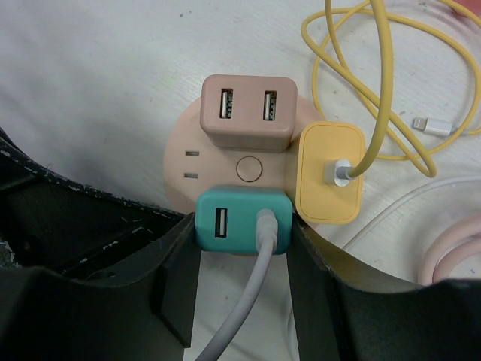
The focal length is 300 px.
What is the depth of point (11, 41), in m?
0.22
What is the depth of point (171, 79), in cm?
20.5
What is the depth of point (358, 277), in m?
0.07
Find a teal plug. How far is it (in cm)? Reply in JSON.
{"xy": [226, 210], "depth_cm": 12.4}
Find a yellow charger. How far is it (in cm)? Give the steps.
Position in the image: (321, 201)
Opposite edges: (320, 223), (327, 121)
Size in the image = sqrt((327 - 320)**2 + (223 - 121)**2) = 102 px
Physical size ~ 4.3 cm
Distance from the camera = focal length * physical size / size in the image = 300 * 4.3 / 102 = 12.6 cm
